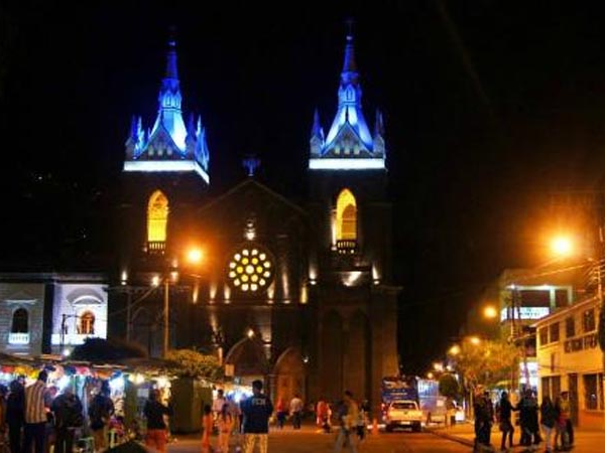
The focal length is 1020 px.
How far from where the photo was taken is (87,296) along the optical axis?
66.6 m

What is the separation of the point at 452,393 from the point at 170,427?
1161 inches

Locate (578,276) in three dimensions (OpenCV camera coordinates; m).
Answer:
(16.08, 2.91, 59.21)

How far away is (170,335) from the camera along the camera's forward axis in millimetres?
64939

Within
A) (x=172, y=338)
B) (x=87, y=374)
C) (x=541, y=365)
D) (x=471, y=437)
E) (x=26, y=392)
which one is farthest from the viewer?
(x=172, y=338)

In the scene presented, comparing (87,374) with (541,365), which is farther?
(541,365)

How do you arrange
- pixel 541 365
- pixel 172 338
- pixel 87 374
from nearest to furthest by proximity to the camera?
1. pixel 87 374
2. pixel 541 365
3. pixel 172 338

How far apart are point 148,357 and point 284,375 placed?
112 feet

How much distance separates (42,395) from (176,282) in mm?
46356

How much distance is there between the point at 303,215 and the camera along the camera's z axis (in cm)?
6863

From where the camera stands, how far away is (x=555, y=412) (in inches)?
1110

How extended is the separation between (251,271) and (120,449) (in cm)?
6021

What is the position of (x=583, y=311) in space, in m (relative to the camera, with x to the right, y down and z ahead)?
(12.27, 3.72, 44.36)

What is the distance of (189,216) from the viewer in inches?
2689

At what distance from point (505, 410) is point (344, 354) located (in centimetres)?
3411

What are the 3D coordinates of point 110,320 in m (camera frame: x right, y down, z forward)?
(-12.26, 6.02, 65.25)

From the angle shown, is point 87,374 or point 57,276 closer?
point 87,374

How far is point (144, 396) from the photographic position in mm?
37650

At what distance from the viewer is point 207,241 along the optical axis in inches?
2683

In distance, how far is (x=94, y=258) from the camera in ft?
225

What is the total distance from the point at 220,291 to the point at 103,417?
43.6 meters

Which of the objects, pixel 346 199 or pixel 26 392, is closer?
pixel 26 392

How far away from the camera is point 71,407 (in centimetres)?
2195
